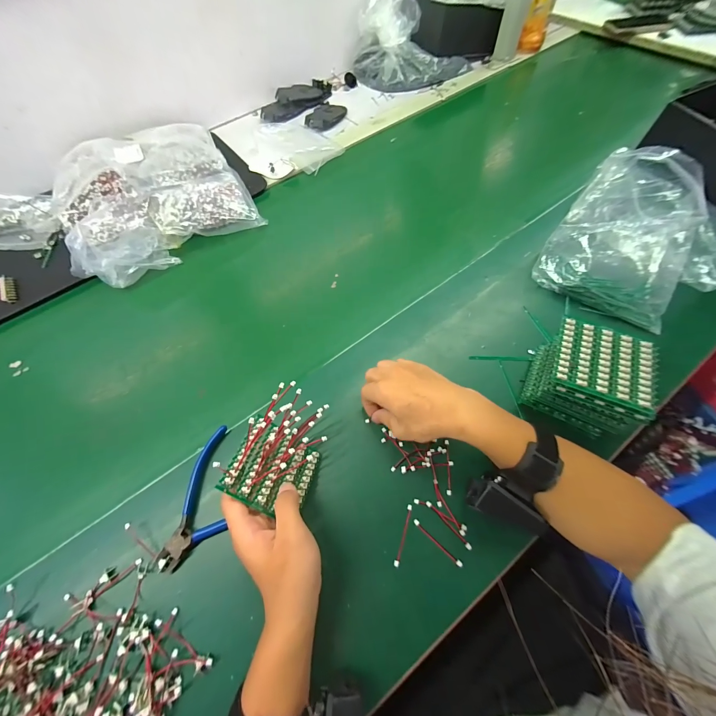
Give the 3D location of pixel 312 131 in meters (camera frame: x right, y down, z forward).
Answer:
(-0.099, -0.500, 0.666)

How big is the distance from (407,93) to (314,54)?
25.4cm

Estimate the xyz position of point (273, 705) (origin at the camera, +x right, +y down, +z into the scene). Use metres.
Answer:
(-0.062, 0.256, 0.223)

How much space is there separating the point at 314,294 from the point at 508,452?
0.520 m

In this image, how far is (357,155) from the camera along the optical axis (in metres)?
0.634

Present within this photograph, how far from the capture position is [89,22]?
0.558 m

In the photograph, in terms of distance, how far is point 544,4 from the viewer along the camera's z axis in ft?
2.375

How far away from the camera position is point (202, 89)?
0.715 meters

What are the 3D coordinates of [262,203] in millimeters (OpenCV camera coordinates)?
(-191, -308, 605)

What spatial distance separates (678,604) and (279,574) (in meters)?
0.306

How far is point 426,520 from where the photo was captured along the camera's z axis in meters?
0.321

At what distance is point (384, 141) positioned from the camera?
0.652 meters

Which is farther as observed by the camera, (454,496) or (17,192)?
(17,192)

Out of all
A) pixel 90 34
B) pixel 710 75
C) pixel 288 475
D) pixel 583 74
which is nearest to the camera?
pixel 288 475

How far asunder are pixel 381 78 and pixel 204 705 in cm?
112.0

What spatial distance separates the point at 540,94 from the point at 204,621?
1569 mm

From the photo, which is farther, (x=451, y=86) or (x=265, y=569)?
(x=451, y=86)

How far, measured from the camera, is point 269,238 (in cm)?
62.6

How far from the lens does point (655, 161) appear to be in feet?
1.279

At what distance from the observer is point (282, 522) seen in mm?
265

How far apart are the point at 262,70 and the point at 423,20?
0.416 metres

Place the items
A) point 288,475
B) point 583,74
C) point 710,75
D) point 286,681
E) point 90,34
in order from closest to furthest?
1. point 286,681
2. point 288,475
3. point 90,34
4. point 710,75
5. point 583,74

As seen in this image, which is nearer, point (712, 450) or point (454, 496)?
point (454, 496)
